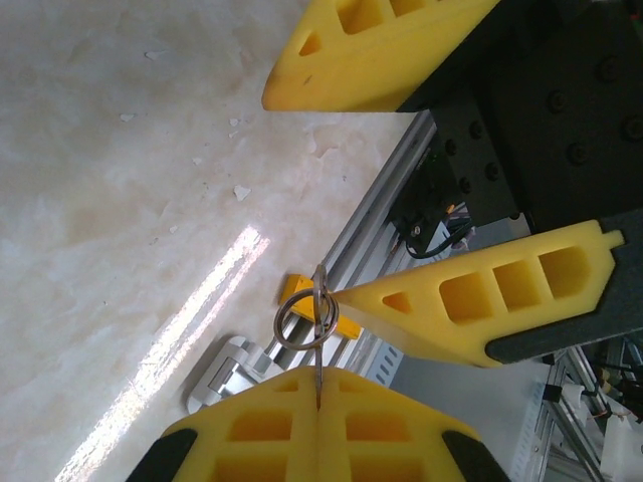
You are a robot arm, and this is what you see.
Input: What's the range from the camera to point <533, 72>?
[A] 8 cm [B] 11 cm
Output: [B]
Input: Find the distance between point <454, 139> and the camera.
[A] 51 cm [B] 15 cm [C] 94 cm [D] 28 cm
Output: [B]
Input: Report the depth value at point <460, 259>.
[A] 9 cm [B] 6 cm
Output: [A]
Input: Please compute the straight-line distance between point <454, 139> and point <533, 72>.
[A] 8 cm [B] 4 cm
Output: [B]
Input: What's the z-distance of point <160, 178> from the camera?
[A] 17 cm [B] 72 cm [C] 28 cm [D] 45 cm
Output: [C]
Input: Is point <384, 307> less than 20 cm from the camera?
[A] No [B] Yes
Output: [B]
